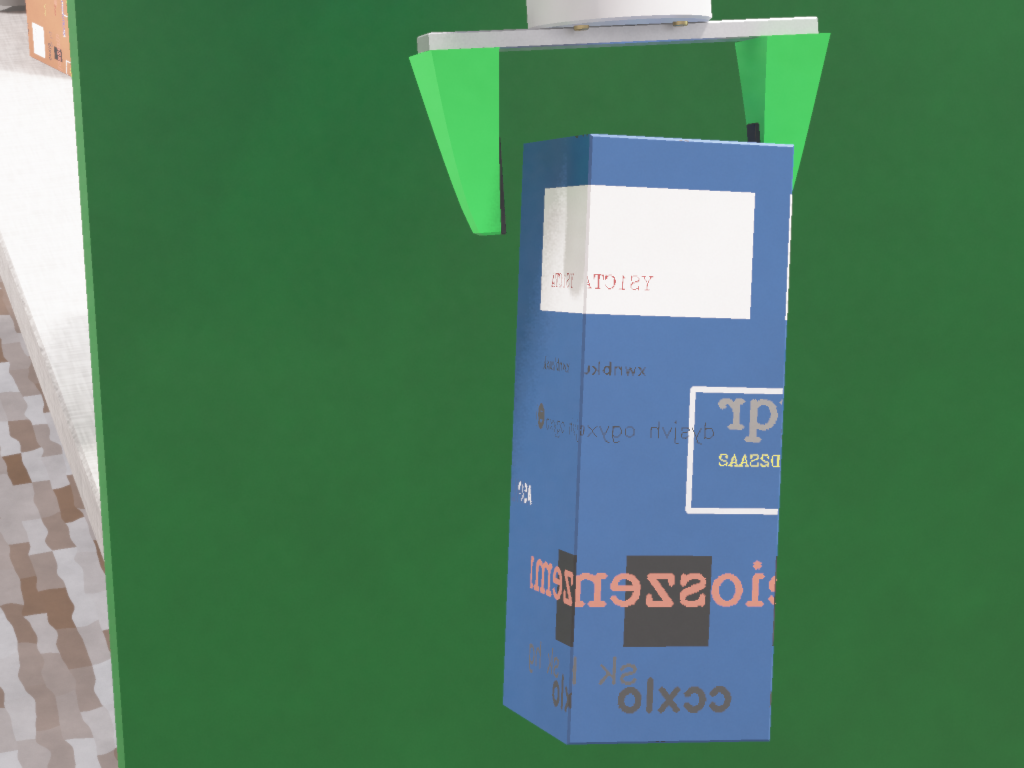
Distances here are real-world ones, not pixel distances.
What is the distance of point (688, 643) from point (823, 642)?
16.08 inches

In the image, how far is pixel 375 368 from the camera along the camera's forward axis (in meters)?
1.055

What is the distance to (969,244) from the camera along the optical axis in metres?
1.125

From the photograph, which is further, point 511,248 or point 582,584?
point 511,248

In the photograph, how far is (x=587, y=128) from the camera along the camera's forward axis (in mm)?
1035

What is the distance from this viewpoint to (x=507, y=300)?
3.478ft

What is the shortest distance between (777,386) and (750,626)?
0.078 metres

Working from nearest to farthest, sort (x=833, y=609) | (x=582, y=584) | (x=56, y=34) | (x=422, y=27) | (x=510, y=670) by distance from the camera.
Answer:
(x=582, y=584) < (x=510, y=670) < (x=422, y=27) < (x=833, y=609) < (x=56, y=34)

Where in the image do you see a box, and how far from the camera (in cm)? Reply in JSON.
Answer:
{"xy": [647, 438], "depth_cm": 80.2}

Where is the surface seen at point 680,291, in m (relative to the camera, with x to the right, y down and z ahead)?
(0.054, -0.029, 0.803)

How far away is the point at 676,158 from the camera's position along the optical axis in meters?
0.800

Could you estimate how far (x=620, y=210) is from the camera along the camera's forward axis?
0.796m

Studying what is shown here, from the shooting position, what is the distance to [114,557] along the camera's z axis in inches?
41.57

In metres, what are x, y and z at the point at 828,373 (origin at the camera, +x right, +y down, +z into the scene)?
(0.142, -0.005, 1.132)

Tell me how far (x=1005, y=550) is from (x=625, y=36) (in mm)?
480

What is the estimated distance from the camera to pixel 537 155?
2.780ft

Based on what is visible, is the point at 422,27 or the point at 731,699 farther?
the point at 422,27

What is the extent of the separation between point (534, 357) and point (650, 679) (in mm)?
116
